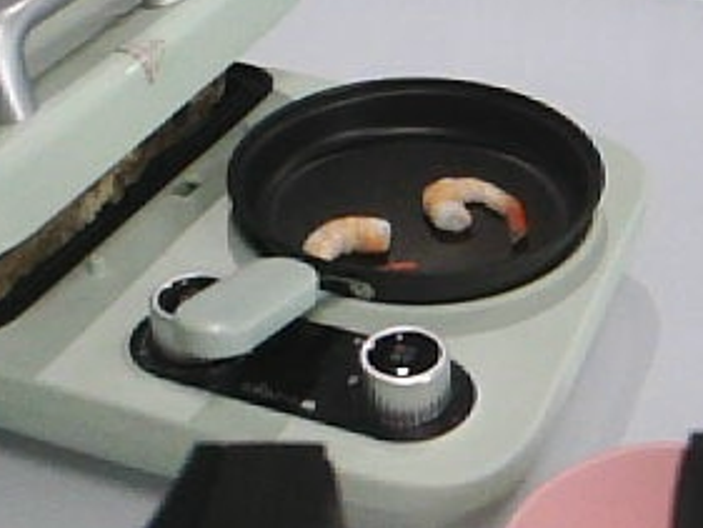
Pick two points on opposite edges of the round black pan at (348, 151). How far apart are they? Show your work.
Real size: about 15.8 cm
Opposite edges: (231, 190), (601, 190)
Size in the image = 601 - 231 = 370 px
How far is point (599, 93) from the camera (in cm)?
76.8
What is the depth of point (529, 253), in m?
0.48
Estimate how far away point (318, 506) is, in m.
0.10
